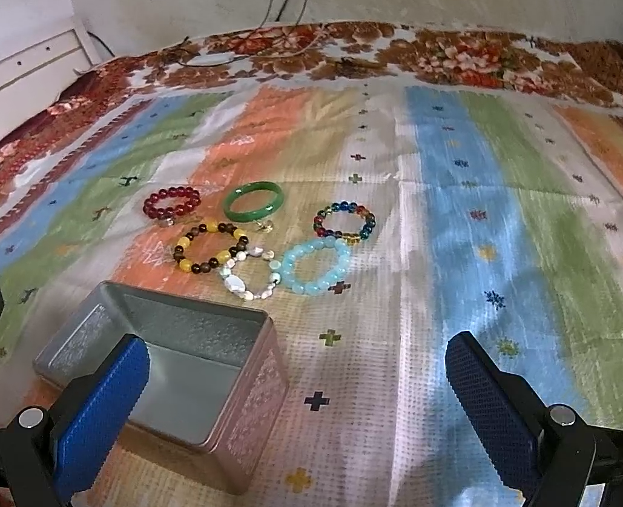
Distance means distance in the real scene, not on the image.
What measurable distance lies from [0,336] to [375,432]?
37.6cm

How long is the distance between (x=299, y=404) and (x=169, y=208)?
0.302 m

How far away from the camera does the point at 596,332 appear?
0.248 metres

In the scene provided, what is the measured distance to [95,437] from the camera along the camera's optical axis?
0.234ft

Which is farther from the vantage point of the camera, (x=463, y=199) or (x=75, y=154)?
(x=75, y=154)

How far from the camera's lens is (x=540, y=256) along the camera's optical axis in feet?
1.079

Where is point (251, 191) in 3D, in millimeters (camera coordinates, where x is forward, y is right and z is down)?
(456, -75, -76)

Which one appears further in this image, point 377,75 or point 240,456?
point 377,75

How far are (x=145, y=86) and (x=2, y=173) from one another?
0.498 meters

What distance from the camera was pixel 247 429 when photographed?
184 mm

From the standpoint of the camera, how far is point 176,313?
0.238m

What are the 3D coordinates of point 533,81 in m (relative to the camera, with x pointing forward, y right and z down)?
(0.748, 0.565, -0.427)

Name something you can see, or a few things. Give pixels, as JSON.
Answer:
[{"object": "multicolour bead bracelet", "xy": [344, 222]}, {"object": "green bangle", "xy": [253, 201]}, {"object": "pearl bracelet", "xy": [249, 276]}, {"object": "red bead bracelet", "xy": [172, 202]}, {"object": "yellow-and-brown bead bracelet", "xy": [209, 246]}, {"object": "light blue bead bracelet", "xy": [315, 266]}]

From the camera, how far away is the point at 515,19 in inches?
33.90

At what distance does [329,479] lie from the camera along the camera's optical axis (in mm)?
191

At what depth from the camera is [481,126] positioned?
56.5 centimetres

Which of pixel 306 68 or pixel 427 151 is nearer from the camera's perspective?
pixel 427 151

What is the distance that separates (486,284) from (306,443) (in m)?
0.209
